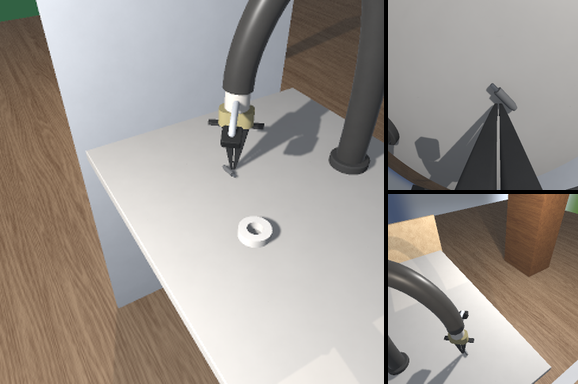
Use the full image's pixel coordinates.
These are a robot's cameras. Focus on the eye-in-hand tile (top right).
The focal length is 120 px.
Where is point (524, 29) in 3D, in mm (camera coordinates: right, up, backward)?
(43, 72, -118)

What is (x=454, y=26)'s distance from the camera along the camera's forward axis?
0.13m

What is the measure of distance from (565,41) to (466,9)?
0.397 feet

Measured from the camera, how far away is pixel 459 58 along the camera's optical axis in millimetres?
144

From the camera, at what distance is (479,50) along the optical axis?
13.6 centimetres

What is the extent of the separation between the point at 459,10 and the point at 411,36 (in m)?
0.07

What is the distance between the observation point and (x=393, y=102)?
0.630 ft

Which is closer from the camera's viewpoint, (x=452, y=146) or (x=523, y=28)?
(x=523, y=28)

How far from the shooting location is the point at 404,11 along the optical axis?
119 mm

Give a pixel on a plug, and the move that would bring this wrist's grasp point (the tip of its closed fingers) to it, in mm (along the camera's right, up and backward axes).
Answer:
(504, 97), offset (6, 9, 14)

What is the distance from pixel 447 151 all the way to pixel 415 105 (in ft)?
0.37

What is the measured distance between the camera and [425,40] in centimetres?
13.7

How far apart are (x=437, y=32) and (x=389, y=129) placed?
0.715ft

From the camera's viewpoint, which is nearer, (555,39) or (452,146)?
(555,39)

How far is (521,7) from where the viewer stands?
107 mm

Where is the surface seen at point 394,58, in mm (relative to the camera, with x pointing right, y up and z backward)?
(-137, 54, -152)

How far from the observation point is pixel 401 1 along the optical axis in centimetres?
11.2
